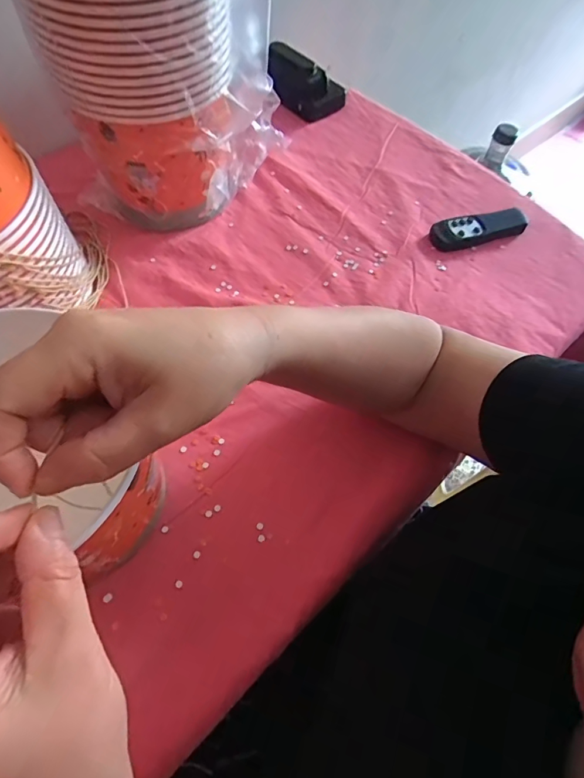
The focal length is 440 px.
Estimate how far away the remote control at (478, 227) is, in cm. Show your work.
Edge pixels: (429, 239), (526, 218)
Real span across the line of sight: about 11.5 cm
Apparent span = sqrt((526 - 429)^2 + (239 - 218)^2) = 99 px
Distance from the camera = focal length * real span / apparent span = 440 * 11.5 / 99 = 51.1 cm
